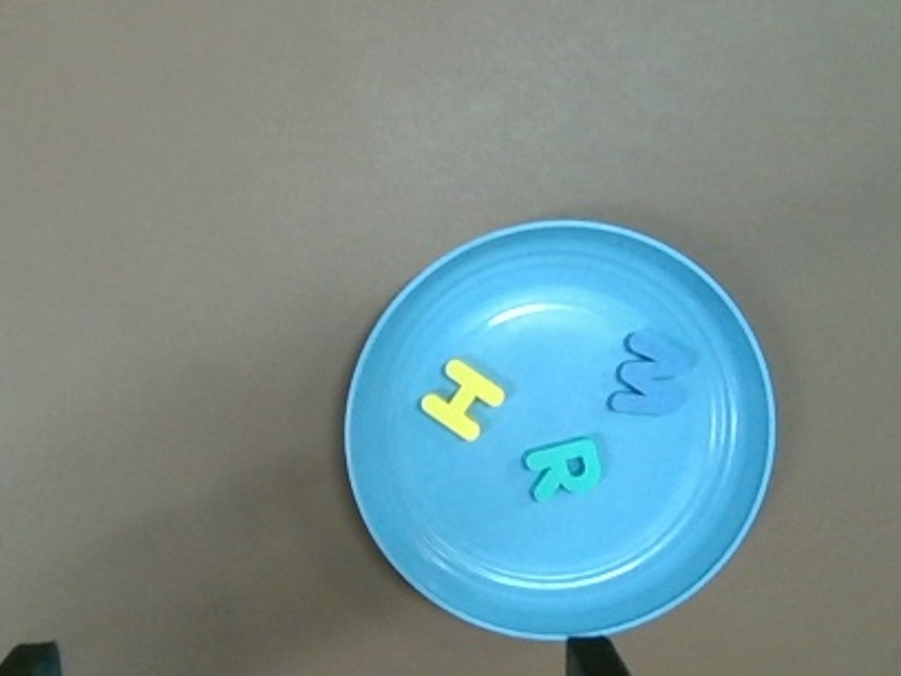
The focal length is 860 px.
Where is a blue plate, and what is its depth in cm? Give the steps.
Location: (562, 414)
Edges: (345, 429), (774, 429)
Span in the image = 774 − 345 = 429 px
True span ≈ 19.7 cm
Distance from the camera = focal length × true span / span in the image = 860 × 19.7 / 429 = 39.5 cm
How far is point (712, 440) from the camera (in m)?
0.409
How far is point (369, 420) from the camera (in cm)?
40.7
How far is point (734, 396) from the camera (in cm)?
40.2
